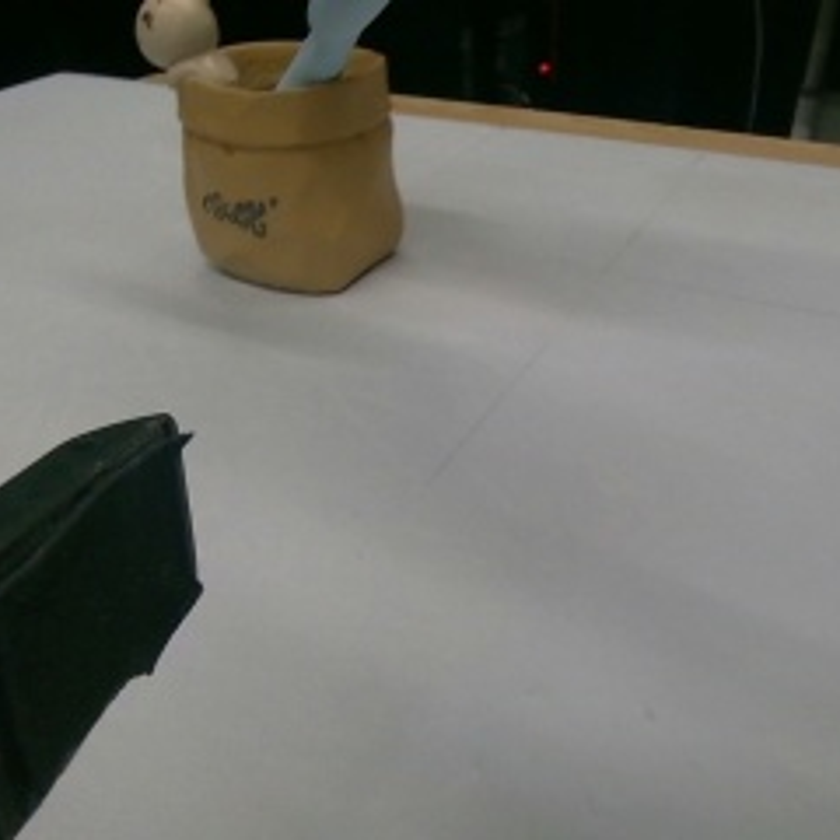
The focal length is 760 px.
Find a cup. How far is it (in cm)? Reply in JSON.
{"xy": [288, 166], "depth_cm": 26.0}
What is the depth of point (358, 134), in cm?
26.8
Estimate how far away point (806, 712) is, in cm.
14.7
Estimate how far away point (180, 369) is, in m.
0.26
